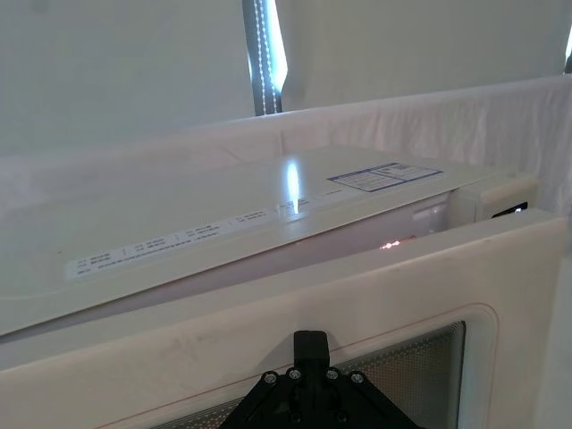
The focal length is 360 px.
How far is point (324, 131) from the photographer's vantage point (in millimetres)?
594

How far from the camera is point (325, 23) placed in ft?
2.670

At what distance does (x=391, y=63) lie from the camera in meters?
0.927

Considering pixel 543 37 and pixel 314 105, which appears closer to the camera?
pixel 314 105

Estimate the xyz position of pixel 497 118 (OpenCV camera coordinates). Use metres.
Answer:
(0.477, -0.221, 0.807)

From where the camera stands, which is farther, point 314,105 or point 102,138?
point 314,105

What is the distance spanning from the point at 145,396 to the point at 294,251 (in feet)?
0.360

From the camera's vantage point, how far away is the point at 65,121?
625mm

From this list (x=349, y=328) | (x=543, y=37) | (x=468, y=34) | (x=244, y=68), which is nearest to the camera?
(x=349, y=328)

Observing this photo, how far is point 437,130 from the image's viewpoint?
72.1cm

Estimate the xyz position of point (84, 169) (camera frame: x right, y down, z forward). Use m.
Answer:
(-0.254, -0.056, 0.437)

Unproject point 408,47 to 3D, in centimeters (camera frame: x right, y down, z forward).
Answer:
(31.9, -44.5, 93.8)

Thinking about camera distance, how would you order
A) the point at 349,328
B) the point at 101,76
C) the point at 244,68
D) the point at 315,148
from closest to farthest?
the point at 349,328 < the point at 315,148 < the point at 101,76 < the point at 244,68

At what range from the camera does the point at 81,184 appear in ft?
1.438

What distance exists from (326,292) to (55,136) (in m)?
0.650

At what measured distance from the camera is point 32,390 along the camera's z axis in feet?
0.481

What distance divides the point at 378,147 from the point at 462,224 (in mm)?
393

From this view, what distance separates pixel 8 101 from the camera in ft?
1.903

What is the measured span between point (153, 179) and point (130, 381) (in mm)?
360

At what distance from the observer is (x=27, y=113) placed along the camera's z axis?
0.595 metres

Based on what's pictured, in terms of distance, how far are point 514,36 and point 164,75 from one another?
1106 millimetres

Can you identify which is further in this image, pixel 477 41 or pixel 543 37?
pixel 543 37

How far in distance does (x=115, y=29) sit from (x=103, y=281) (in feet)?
1.994
